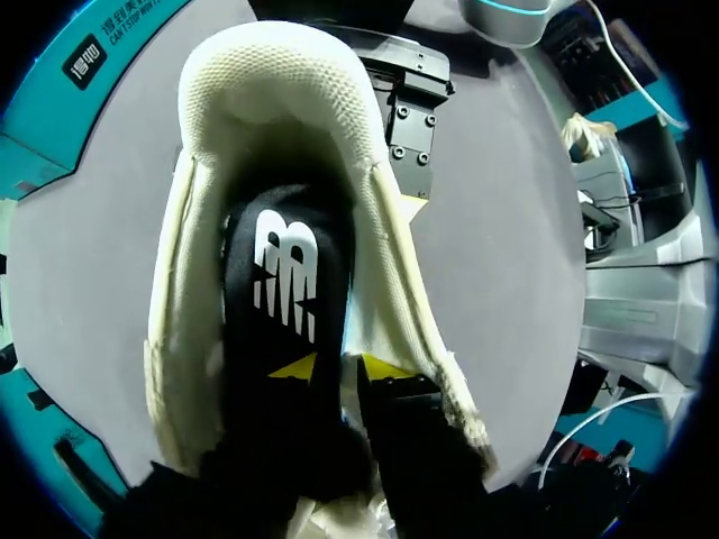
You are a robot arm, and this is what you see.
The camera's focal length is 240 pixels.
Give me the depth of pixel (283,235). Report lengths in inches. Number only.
4.2
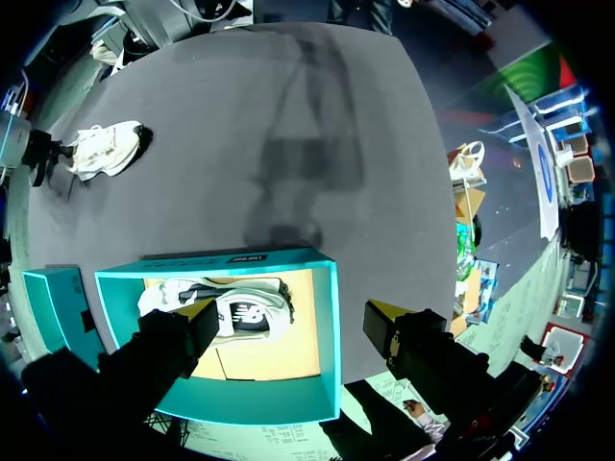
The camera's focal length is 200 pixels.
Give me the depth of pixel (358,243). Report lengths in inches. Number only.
14.8
